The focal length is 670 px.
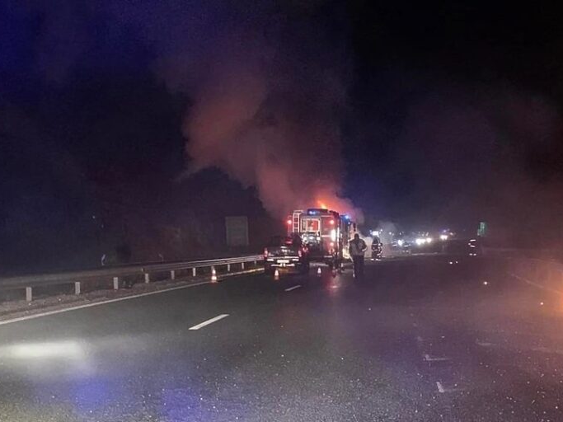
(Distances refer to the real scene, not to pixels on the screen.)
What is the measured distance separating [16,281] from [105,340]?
316 inches

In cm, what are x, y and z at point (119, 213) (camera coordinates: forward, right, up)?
(5082, -1220, -16)

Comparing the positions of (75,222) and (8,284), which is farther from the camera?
(75,222)

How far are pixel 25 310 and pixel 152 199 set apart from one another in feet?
134

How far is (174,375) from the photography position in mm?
8497

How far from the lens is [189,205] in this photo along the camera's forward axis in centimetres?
6220

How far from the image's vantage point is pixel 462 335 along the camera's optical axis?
38.5ft

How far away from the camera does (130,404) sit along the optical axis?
279 inches

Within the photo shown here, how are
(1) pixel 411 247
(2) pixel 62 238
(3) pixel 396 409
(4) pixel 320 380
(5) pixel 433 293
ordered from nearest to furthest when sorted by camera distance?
(3) pixel 396 409 < (4) pixel 320 380 < (5) pixel 433 293 < (2) pixel 62 238 < (1) pixel 411 247

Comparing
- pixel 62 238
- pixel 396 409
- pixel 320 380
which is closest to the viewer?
pixel 396 409

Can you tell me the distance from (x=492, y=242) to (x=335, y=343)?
2779 inches

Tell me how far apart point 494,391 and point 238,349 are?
417 cm

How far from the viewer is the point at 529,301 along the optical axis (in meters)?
18.1

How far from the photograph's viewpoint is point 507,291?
70.1 ft

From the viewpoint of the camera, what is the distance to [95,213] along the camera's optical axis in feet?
160

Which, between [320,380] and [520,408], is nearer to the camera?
[520,408]

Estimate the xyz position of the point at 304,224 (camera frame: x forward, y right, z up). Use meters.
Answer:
(34.78, 1.19, -0.70)

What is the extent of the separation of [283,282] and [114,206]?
2861 centimetres

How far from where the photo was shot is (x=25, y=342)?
36.6ft

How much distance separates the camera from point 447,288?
73.7 feet

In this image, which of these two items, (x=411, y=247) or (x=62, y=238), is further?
(x=411, y=247)

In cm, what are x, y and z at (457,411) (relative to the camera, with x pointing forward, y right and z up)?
(676, 176, -201)

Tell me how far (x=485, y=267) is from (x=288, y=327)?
26101mm
